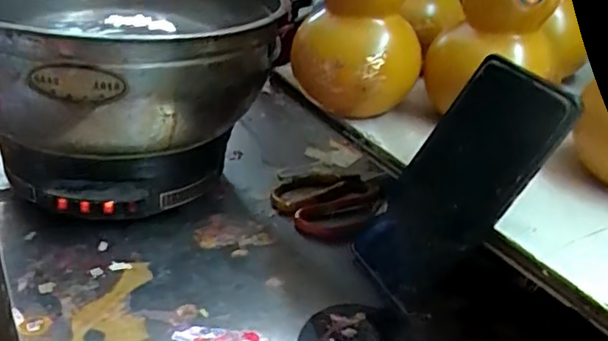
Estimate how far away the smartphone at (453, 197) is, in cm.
37.4
